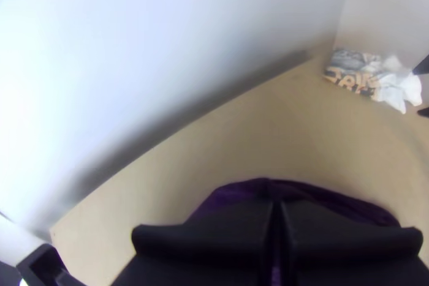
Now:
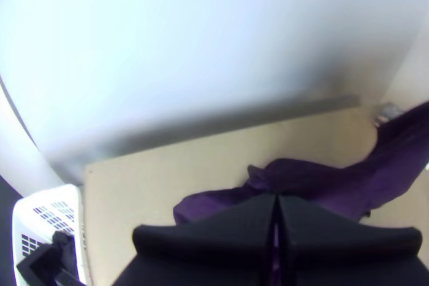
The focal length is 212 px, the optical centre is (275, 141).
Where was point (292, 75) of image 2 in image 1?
[216, 53]
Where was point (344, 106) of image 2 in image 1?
[293, 66]
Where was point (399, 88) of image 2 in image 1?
[348, 30]
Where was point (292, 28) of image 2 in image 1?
[195, 2]
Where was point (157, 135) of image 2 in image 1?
[105, 167]
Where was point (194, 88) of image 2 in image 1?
[115, 107]
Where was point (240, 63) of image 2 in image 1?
[151, 62]
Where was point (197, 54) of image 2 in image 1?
[102, 72]
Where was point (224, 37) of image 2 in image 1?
[122, 43]
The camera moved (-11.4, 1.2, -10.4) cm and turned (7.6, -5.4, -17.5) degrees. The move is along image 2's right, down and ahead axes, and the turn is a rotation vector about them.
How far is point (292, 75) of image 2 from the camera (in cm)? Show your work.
In image 1: (216, 53)
Lens distortion: too large to triangulate
Depth by eye ≈ 78.7 cm
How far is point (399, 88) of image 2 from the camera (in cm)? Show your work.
In image 1: (348, 30)
Lens distortion: too large to triangulate
Depth by eye ≈ 111.9 cm
